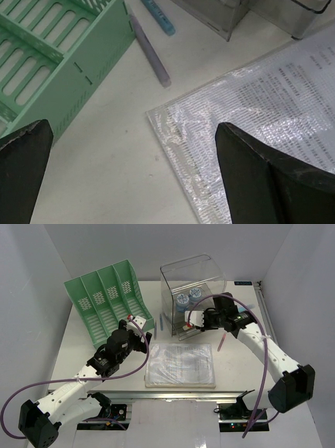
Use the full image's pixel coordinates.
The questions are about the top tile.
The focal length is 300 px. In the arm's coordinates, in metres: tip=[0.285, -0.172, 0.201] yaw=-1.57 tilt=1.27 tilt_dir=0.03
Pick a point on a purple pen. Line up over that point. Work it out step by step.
Purple pen: pixel (149, 50)
Where the gripper would land: (157, 175)
Error right in the image ≈ -0.007 m
Error up in the image ≈ 0.143 m
Image right, in the arm's axes = (cos(yaw), sin(yaw)) = (cos(-1.57), sin(-1.57)) = (0.001, -1.000)
Image up, in the arm's axes = (-sin(yaw), cos(yaw)) = (1.000, 0.001)
Move = error right × image right + error up × image up = -0.007 × (0.001, -1.000) + 0.143 × (1.000, 0.001) = (0.143, 0.007) m
Target = tip + move = (0.285, -0.172) + (0.143, 0.007) = (0.428, -0.165) m
Distance to move = √(0.143² + 0.007²) = 0.143 m
Lined up already (within 0.02 m)? 0.143 ≥ 0.02, so no
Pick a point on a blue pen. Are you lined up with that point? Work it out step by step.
Blue pen: pixel (151, 4)
Where the gripper would land: (157, 175)
Error right in the image ≈ -0.005 m
Error up in the image ≈ 0.208 m
Image right, in the arm's axes = (cos(yaw), sin(yaw)) = (cos(-1.57), sin(-1.57)) = (0.001, -1.000)
Image up, in the arm's axes = (-sin(yaw), cos(yaw)) = (1.000, 0.001)
Move = error right × image right + error up × image up = -0.005 × (0.001, -1.000) + 0.208 × (1.000, 0.001) = (0.208, 0.005) m
Target = tip + move = (0.285, -0.172) + (0.208, 0.005) = (0.493, -0.167) m
Distance to move = √(0.208² + 0.005²) = 0.208 m
Lined up (within 0.02 m)? 0.208 ≥ 0.02, so no
